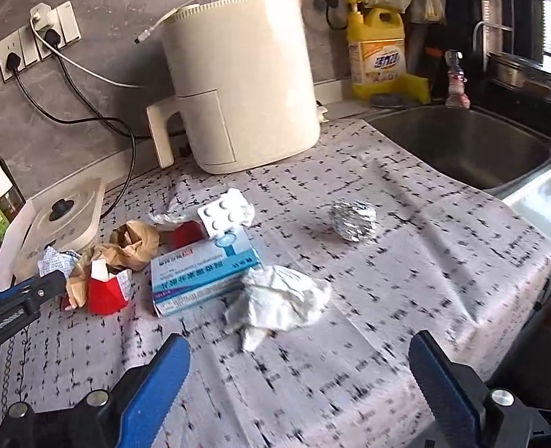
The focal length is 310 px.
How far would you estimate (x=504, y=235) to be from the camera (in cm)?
26.2

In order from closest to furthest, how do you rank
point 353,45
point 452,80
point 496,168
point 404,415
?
point 404,415 < point 452,80 < point 496,168 < point 353,45

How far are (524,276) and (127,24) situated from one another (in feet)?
2.323

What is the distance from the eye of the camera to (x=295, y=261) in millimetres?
300

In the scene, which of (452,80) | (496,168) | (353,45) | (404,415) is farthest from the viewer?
(353,45)

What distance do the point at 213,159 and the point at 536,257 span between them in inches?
16.96

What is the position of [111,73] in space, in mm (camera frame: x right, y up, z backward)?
(-319, 294, -496)

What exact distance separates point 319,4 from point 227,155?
439 millimetres

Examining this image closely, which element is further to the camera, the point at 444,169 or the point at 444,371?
the point at 444,169

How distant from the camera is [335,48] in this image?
639 millimetres

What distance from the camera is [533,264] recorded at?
22.6cm

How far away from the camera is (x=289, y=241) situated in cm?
32.6

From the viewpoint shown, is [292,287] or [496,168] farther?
[496,168]

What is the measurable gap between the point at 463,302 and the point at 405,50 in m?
0.674

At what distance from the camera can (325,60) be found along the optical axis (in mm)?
649

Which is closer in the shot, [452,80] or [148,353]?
[148,353]

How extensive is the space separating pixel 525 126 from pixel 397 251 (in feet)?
1.606

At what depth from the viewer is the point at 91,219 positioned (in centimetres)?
40.8

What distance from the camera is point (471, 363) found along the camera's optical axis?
0.819 feet

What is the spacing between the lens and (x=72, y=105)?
49.1 centimetres

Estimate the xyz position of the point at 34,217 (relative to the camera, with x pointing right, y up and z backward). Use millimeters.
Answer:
(-500, 24, -510)

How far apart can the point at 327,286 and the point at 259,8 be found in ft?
1.140

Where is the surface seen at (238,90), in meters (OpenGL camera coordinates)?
(-0.052, 0.178, -0.391)
